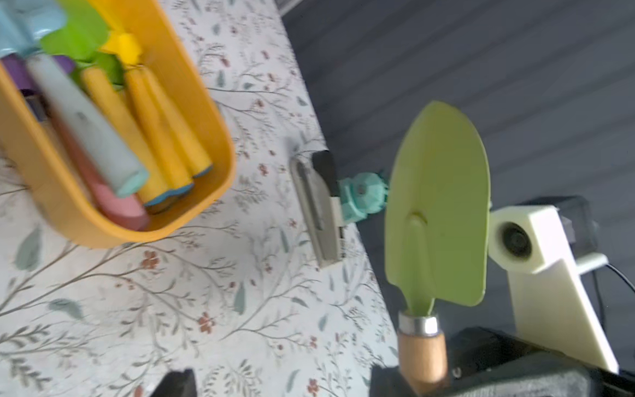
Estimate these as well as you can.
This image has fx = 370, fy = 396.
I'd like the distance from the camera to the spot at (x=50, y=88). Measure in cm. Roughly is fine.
roughly 21 cm
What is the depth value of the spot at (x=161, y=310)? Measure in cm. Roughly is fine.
roughly 29 cm
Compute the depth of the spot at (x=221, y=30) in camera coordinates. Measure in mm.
roughly 499 mm
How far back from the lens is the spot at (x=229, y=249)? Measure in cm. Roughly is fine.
roughly 38 cm
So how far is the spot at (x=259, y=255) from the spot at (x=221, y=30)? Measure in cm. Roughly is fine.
roughly 30 cm
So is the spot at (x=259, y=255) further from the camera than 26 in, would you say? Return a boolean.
false
